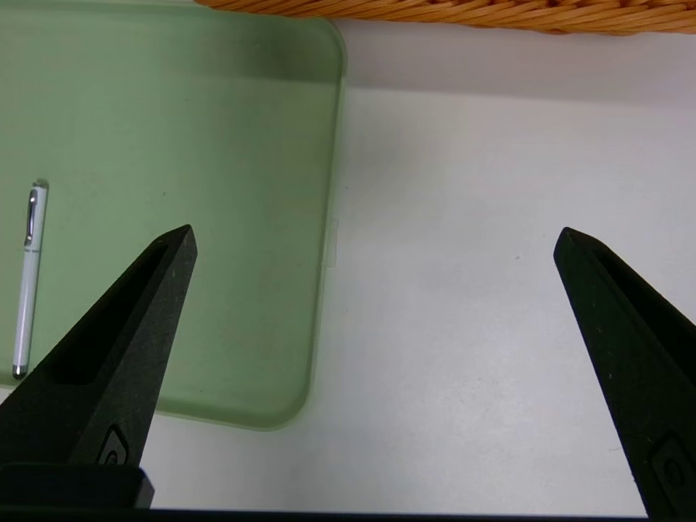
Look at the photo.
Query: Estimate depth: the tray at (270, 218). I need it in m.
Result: 0.315 m
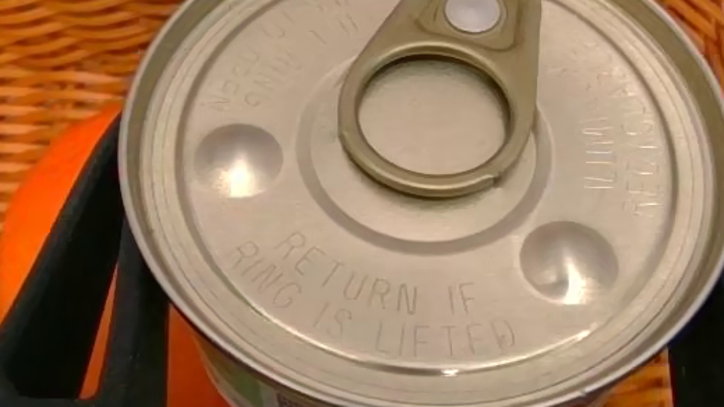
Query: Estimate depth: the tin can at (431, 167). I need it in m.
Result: 0.101 m
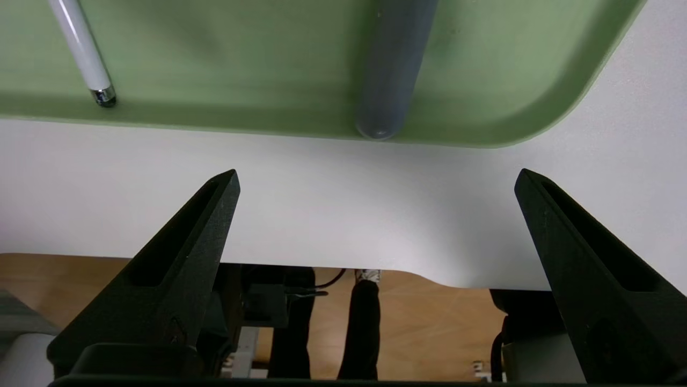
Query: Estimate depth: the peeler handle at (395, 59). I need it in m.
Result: 0.134 m
